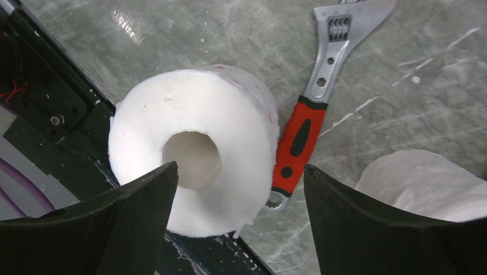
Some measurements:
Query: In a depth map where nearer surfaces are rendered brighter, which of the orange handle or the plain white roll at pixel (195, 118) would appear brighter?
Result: the plain white roll
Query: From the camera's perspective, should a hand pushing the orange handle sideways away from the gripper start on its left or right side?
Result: left
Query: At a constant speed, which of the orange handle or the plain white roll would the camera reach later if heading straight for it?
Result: the orange handle
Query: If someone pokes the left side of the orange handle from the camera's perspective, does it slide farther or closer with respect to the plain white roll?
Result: farther
